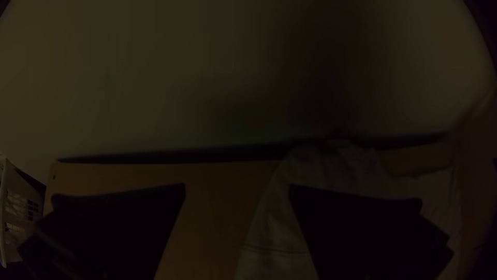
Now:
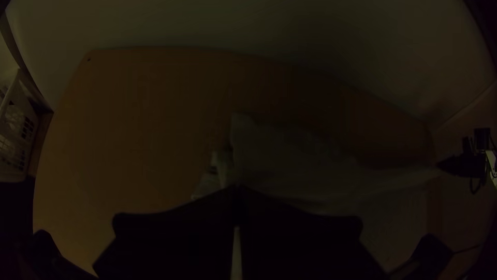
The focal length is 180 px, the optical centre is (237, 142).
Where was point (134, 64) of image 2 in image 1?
[98, 182]
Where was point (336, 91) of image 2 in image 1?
[369, 160]
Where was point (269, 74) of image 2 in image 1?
[277, 174]
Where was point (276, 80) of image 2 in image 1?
[288, 183]
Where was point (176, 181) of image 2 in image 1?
out of view
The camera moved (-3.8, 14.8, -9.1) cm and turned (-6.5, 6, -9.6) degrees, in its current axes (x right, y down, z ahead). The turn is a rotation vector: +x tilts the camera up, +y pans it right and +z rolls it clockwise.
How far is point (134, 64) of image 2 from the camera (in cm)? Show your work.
Same point in image 1: (98, 182)
Lens distortion: too large to triangulate
Depth by eye ≈ 27.2 cm
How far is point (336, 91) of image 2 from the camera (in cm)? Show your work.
Same point in image 1: (369, 160)
Lens distortion: too large to triangulate
Depth by eye ≈ 34.2 cm
